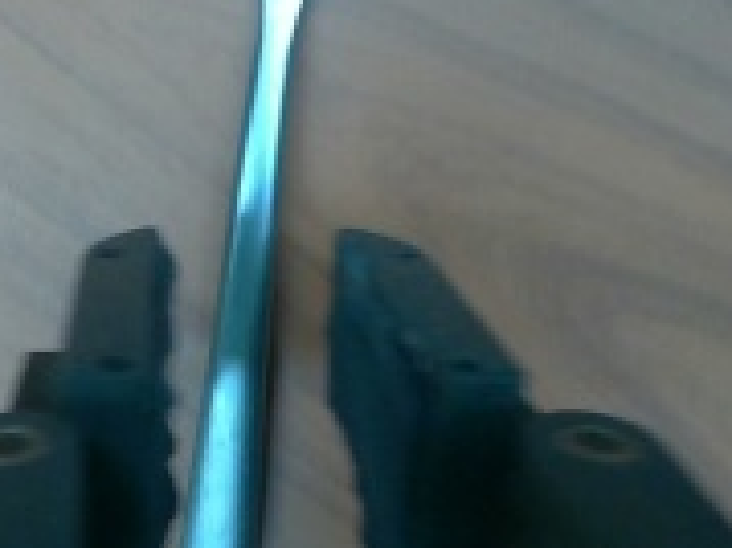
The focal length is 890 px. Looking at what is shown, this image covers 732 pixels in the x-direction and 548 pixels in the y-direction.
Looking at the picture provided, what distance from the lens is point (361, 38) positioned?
11.9 centimetres

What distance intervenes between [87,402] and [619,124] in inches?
3.11

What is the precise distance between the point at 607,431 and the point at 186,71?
7.2cm

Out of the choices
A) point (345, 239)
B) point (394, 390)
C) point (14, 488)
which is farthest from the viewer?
point (345, 239)

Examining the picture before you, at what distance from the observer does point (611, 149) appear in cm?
12.1

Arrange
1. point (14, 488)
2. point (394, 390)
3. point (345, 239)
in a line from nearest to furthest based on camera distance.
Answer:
point (14, 488) < point (394, 390) < point (345, 239)

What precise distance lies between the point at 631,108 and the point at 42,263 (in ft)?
0.267

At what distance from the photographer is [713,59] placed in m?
0.119

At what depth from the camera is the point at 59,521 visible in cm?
5.8

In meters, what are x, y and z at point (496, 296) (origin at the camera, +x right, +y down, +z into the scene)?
(0.016, 0.003, 0.124)

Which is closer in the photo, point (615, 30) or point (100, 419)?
point (100, 419)

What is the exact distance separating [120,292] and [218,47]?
4.8 cm

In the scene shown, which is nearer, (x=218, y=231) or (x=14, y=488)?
(x=14, y=488)

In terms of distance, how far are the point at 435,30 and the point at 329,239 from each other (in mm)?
30

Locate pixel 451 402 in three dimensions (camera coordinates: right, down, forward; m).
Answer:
(0.006, 0.010, 0.075)

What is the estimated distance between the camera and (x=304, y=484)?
4.91 inches

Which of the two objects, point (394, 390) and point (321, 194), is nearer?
point (394, 390)

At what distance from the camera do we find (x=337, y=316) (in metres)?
0.097

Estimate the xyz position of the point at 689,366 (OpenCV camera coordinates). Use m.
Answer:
(0.040, 0.012, 0.126)

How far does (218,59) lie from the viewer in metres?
0.119

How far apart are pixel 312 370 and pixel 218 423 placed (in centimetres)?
2.0

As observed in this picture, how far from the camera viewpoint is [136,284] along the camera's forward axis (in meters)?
0.084

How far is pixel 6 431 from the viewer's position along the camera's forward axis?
66 mm
